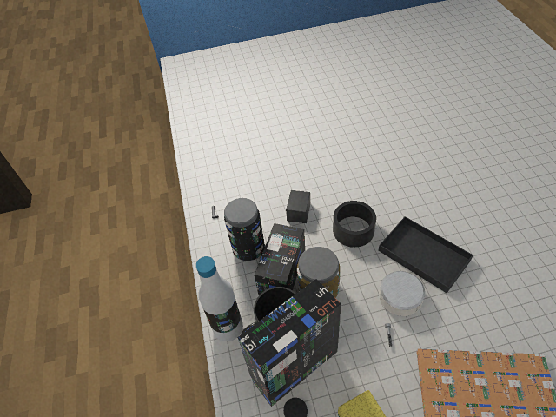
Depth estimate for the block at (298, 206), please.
approximately 103 cm

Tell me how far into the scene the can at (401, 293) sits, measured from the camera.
approximately 89 cm

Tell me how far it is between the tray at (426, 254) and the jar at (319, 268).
approximately 26 cm

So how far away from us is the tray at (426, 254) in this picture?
approximately 98 cm

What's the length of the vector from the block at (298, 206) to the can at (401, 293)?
approximately 29 cm

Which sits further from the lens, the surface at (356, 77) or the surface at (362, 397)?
the surface at (356, 77)

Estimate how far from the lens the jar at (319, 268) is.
approximately 86 cm

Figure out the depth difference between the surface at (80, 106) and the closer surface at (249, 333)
approximately 185 cm

